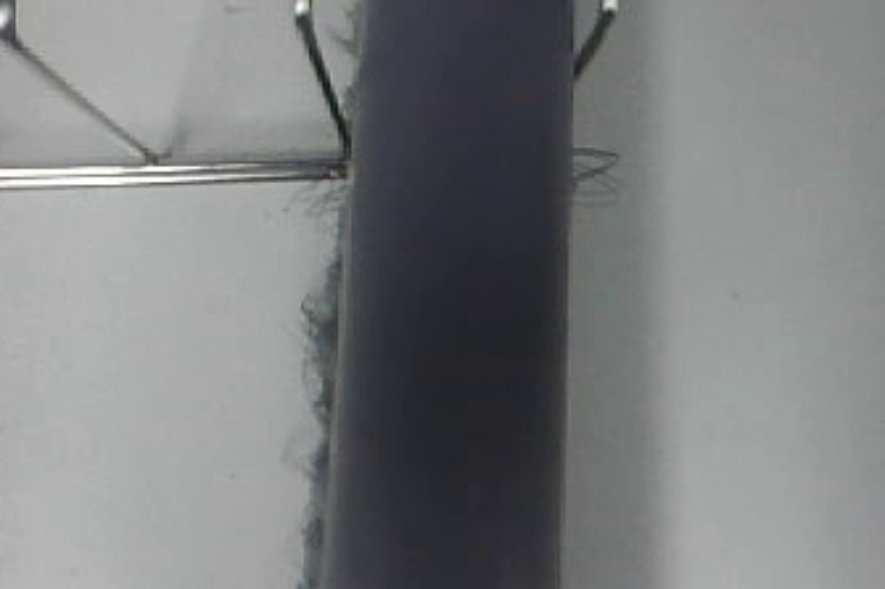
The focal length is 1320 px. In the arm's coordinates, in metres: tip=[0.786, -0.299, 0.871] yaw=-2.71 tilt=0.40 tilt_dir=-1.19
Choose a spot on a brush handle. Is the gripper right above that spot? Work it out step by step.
Brush handle: at (455, 196)
Spot straight below the gripper: (452, 382)
Error right in the picture ≈ 0.001 m
Error up in the picture ≈ 0.023 m
Picture right, in the arm's axes = (cos(yaw), sin(yaw)) = (cos(-2.71), sin(-2.71)) = (-0.908, -0.418)
Picture up, in the arm's axes = (-sin(yaw), cos(yaw)) = (0.418, -0.908)
Move = error right * picture right + error up * picture up = 0.001 * (-0.908, -0.418) + 0.023 * (0.418, -0.908) = (0.009, -0.021) m
Goal = tip + move = (0.786, -0.299) + (0.009, -0.021) = (0.795, -0.320) m
Distance to move = sqrt(0.009^2 + (-0.021)^2) = 0.023 m
Lined up (within 0.02 m)? 0.023 >= 0.02, so no
